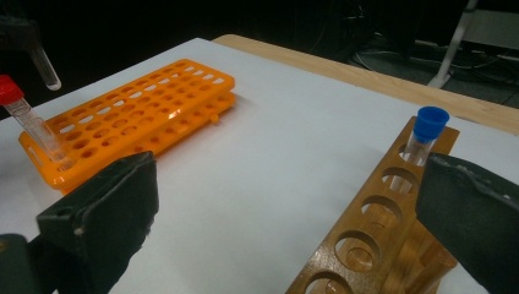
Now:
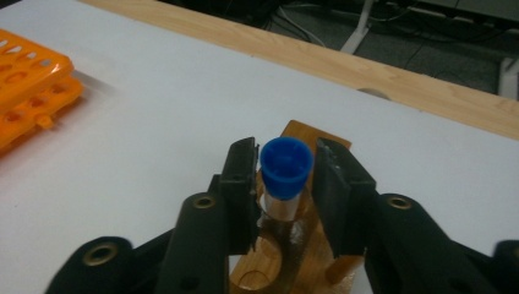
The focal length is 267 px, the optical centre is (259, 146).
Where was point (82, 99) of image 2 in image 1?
[231, 107]
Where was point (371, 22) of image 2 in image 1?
[453, 69]
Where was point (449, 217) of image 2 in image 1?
out of view
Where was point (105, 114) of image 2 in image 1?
[249, 118]
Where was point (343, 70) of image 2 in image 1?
[435, 101]
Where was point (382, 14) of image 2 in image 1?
[467, 61]
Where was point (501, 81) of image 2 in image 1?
out of view
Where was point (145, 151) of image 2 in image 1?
[280, 143]
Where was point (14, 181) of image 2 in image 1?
[196, 153]
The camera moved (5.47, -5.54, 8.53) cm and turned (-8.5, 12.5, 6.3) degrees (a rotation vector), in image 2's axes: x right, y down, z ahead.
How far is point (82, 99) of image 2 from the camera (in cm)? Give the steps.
In image 1: (231, 107)
Lens distortion: small
Corrected for the turn = (231, 107) rotated by (8.5, -12.5, -6.3) degrees = (161, 69)
Disparity in x = 161 − 82 = 79 px
Pixels from centre = 161 − 259 = -98 px
Depth = (focal length × move right − pixels from centre × move ahead) / disparity = (267 × 5.47 − (-98) × 8.53) / 79 = (1460.49 − (-835.94)) / 79 = 2296.43 / 79 = 29.1 cm
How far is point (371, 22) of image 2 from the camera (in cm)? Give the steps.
In image 1: (453, 69)
Lens distortion: small
Corrected for the turn = (453, 69) rotated by (8.5, -12.5, -6.3) degrees = (373, 19)
Disparity in y = 19 − 22 = -3 px, too small to triangulate
Depth ≈ 164.0 cm
